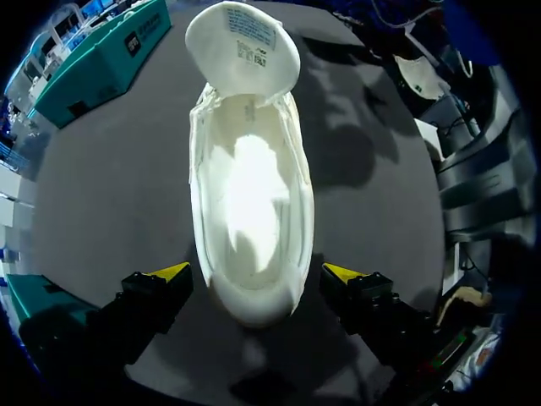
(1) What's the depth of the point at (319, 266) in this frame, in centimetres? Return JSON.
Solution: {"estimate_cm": 18.8}
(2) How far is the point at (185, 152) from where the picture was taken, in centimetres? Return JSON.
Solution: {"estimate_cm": 20.5}
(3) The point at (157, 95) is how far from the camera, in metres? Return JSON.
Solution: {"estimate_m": 0.224}
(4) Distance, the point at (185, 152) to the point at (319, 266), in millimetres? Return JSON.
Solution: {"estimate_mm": 213}
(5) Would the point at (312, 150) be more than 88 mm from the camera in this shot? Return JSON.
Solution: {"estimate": true}
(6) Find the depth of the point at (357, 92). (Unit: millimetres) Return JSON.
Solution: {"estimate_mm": 251}
